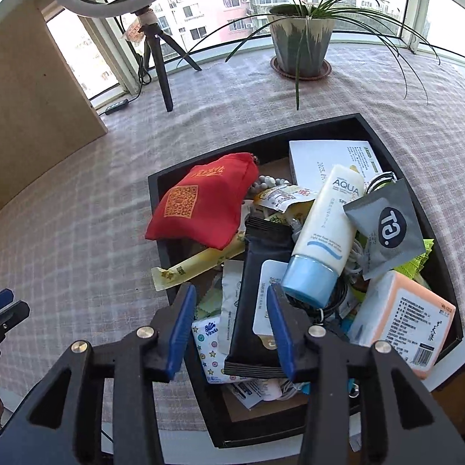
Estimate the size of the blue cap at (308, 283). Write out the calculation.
Real span ≈ 3.4 cm
Edges: (301, 301), (318, 260)
Apparent span = √((318 - 301)² + (301 - 260)²) = 44 px
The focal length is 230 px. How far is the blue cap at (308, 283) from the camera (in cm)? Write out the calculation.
Depth = focal length · real span / apparent span = 230 · 3.4 / 44 = 17.8 cm
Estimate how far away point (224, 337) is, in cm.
19.6
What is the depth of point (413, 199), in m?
0.21
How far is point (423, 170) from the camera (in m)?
0.26
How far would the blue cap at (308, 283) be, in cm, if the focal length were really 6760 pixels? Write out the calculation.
Depth = focal length · real span / apparent span = 6760 · 3.4 / 44 = 522.4 cm
